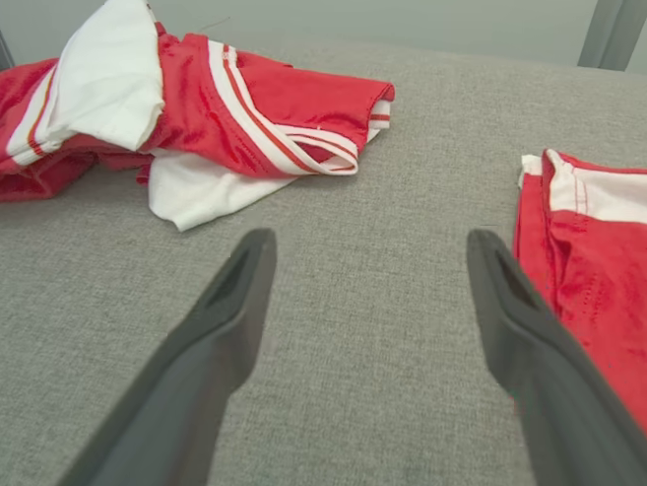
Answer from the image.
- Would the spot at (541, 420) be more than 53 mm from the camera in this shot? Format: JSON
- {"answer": true}
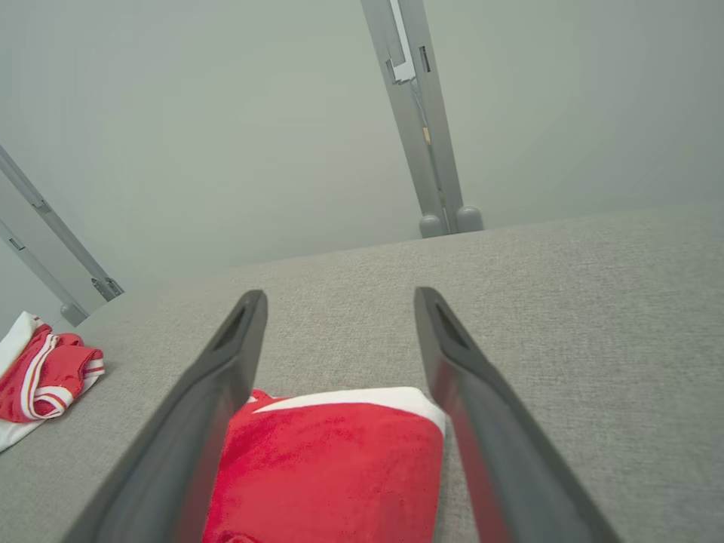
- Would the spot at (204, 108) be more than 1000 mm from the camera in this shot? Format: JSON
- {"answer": false}
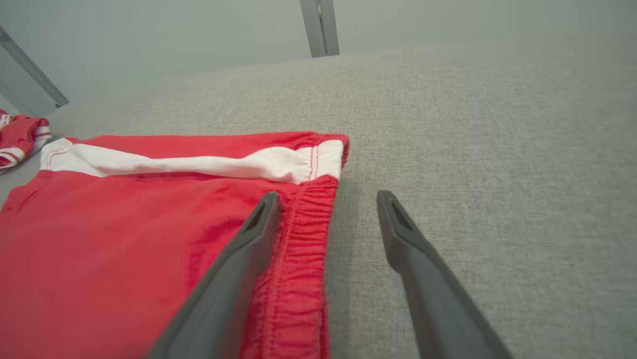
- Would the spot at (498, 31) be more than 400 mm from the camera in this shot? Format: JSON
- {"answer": true}
